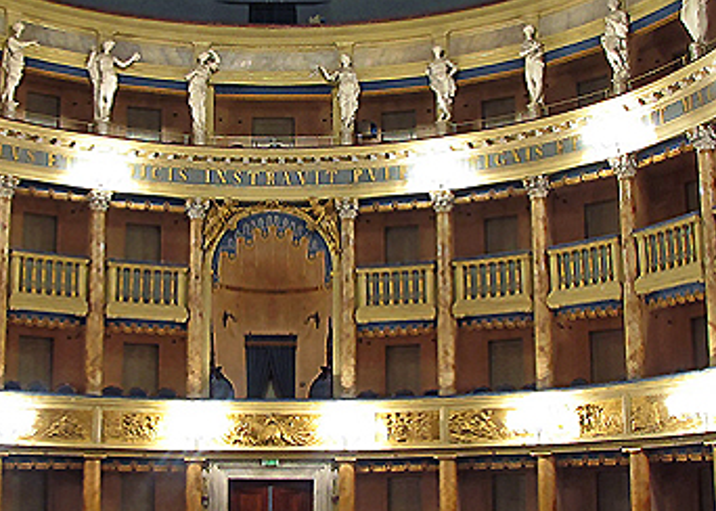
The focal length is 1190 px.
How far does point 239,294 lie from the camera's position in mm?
28872

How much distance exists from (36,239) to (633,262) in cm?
1401

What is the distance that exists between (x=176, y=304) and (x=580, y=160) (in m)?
9.88

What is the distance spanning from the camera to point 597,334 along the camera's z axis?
2824cm

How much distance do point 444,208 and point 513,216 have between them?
8.02 feet

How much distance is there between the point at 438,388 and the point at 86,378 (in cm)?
807

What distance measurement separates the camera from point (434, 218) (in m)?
29.9

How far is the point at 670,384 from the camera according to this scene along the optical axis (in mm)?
24190

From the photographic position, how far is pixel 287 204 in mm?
28749

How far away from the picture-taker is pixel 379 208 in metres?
28.8

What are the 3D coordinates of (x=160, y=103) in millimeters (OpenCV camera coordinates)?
(-5100, -3912, 30342)

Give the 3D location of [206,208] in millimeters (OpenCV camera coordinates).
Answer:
(-3655, -1133, 28383)

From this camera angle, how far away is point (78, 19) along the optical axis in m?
28.1

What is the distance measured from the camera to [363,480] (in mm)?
28860

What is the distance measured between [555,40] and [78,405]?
542 inches

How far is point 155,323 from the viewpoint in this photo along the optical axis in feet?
91.8

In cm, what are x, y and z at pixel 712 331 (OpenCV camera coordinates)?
(698, 151, 2401)

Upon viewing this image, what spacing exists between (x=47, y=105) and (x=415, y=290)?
1025cm
